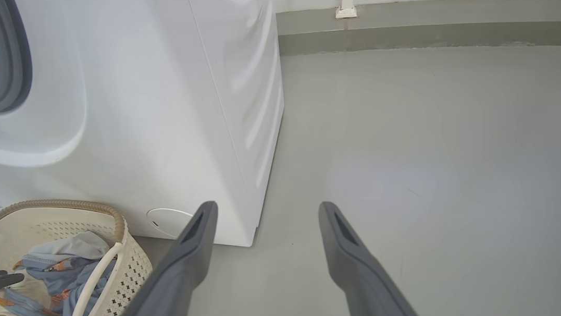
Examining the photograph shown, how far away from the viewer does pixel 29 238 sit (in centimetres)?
39.9

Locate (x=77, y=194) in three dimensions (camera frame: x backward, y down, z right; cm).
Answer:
(-35.8, 5.3, -30.0)

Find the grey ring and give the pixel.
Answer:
(15, 58)

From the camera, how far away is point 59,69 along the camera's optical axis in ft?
0.72

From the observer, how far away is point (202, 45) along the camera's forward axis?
0.729 feet

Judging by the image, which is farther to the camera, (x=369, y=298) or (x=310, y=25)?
(x=310, y=25)

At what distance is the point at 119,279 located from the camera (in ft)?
0.99

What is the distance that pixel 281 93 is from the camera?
2.096ft

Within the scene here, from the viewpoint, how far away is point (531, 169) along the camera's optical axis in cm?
48.3

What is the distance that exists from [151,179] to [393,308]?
0.986ft

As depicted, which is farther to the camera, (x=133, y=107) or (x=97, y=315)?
(x=97, y=315)

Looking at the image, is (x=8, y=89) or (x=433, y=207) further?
(x=433, y=207)

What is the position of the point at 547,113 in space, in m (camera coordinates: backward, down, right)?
(-0.582, -0.096, 0.576)

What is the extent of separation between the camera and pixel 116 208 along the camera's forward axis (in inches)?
14.63

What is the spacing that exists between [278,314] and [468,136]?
1.672ft

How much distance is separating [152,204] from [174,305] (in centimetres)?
32.6

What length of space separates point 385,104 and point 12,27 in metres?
0.68

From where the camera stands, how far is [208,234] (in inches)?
3.31
